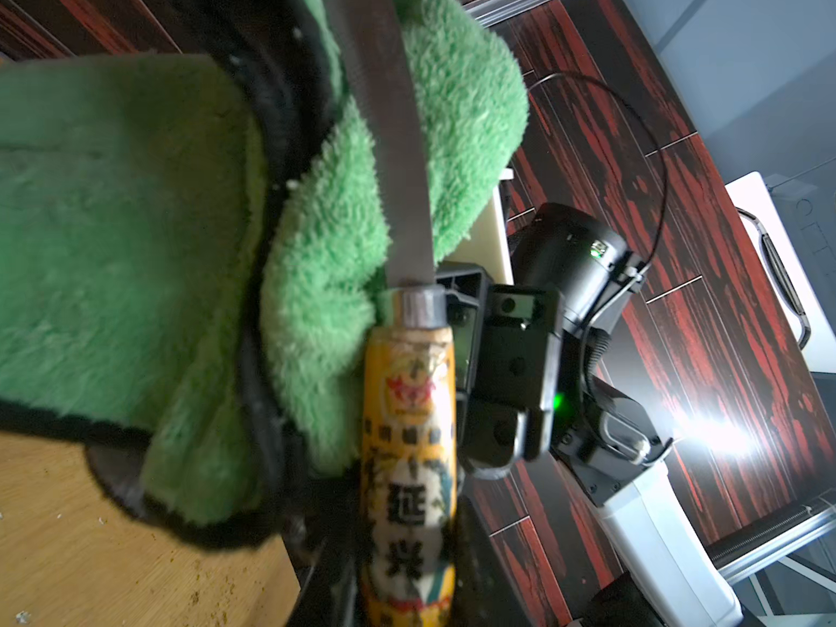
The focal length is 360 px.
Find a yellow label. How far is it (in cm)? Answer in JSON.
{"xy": [408, 457], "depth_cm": 6.4}
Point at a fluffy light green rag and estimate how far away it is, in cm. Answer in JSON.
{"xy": [71, 186], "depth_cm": 8.1}
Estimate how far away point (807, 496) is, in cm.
62.9
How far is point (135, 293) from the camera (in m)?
0.080
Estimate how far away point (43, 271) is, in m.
0.079
